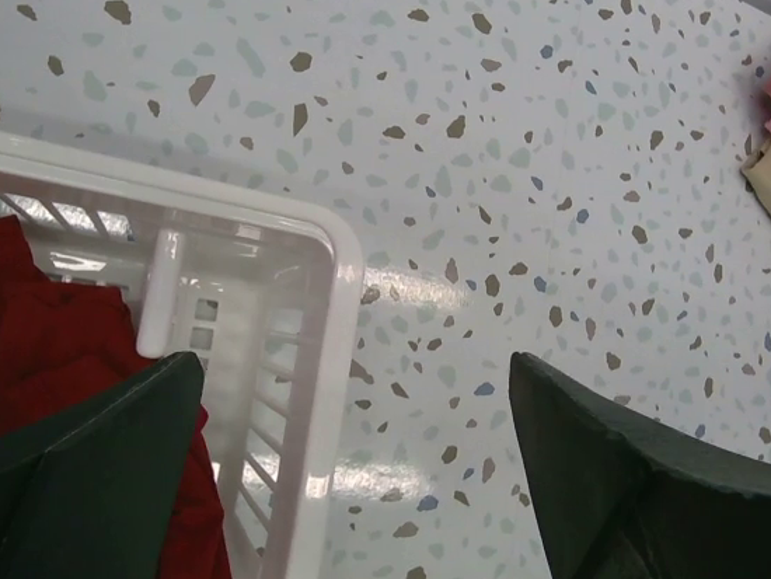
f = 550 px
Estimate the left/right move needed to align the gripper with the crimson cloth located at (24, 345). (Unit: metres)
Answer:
Just about 0.171 m to the left.
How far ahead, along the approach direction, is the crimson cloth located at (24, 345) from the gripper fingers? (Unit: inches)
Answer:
2.9 in or so.
